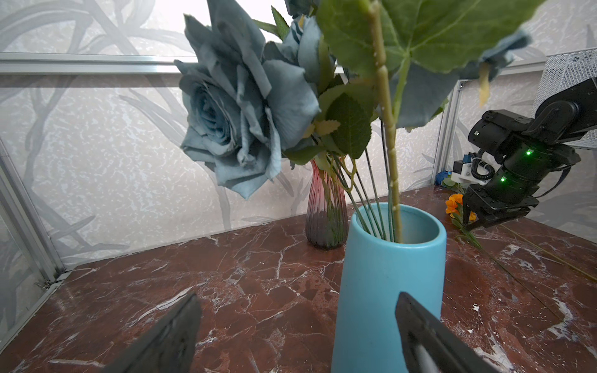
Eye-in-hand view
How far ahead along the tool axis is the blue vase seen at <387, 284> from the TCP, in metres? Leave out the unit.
0.039
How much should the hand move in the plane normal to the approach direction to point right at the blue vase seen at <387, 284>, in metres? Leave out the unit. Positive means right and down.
(0.063, 0.036)
